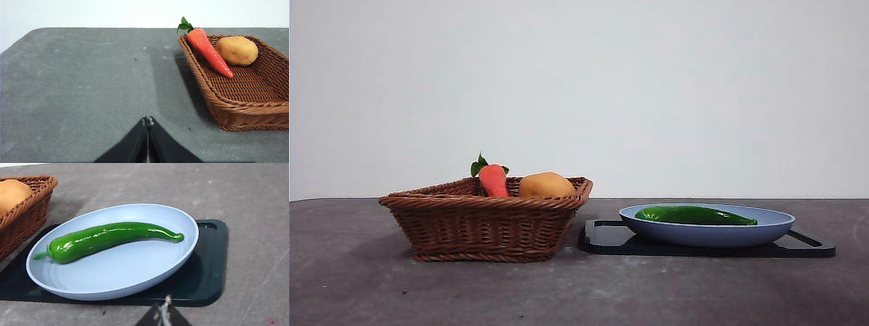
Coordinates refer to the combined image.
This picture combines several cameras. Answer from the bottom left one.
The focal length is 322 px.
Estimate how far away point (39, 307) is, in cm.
34.0
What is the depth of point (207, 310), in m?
0.301
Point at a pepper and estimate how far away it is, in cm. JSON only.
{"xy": [109, 240], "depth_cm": 39.6}
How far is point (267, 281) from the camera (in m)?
0.320
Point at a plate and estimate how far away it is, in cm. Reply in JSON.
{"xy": [121, 276], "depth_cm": 35.6}
